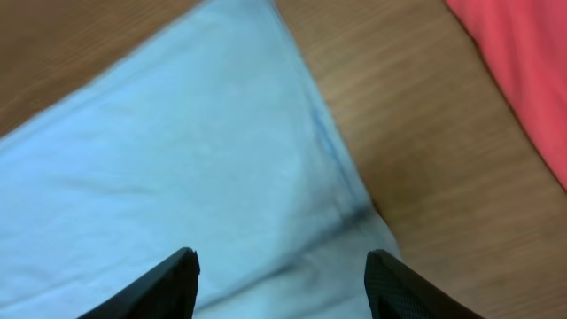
how far away is the spot at pixel 427,152 from the camera in this shot
Measure in centimetres. Answer: About 19.5 cm.
Estimate the true distance between the spot at pixel 89,112 and the spot at pixel 423,251. Measure in centimetres. Answer: About 28.8 cm.
please estimate depth for the spot at pixel 276,159
Measure in centimetres. Answer: About 21.5 cm.
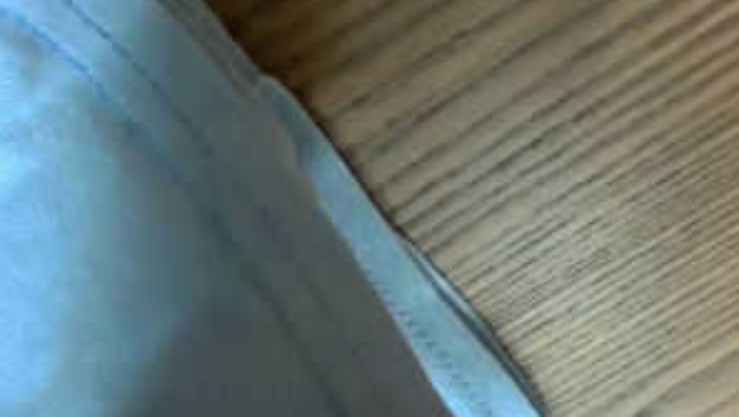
how far away is the spot at pixel 86,81 from the camera in this shot
Measure in centimetres. Answer: About 14.0 cm.
Estimate the true distance between the spot at pixel 126,378 and the spot at pixel 86,81. Measure in centimetres. Answer: About 5.8 cm.
please estimate depth for the spot at pixel 248,183
Measure in centimetres. Answer: About 14.9 cm.
